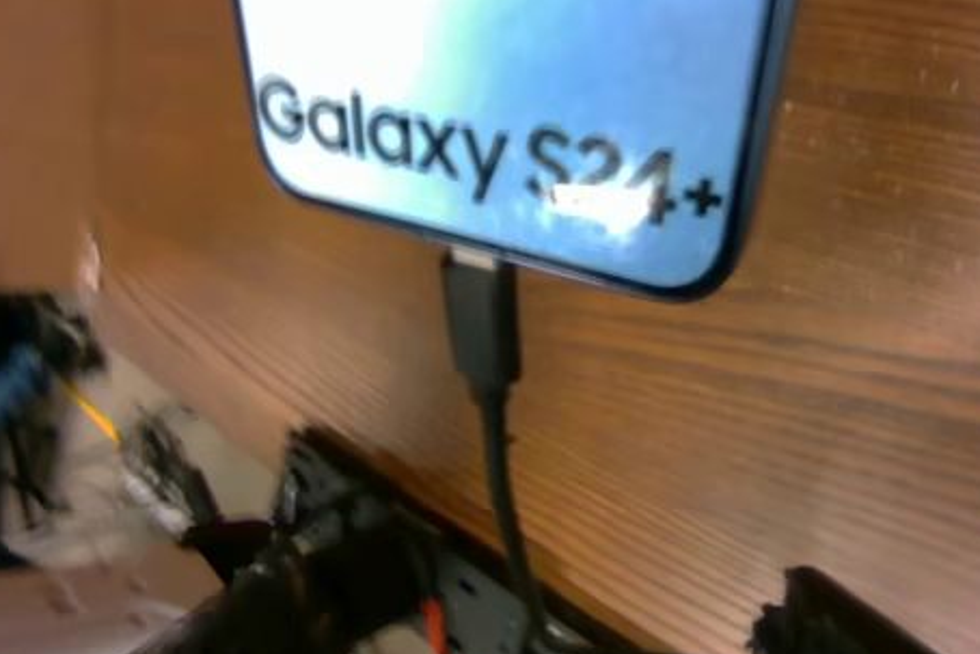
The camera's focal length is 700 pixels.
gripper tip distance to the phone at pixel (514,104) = 6.4 cm
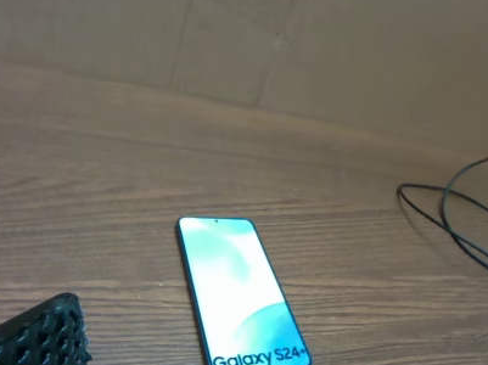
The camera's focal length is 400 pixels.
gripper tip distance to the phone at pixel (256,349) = 19.9 cm
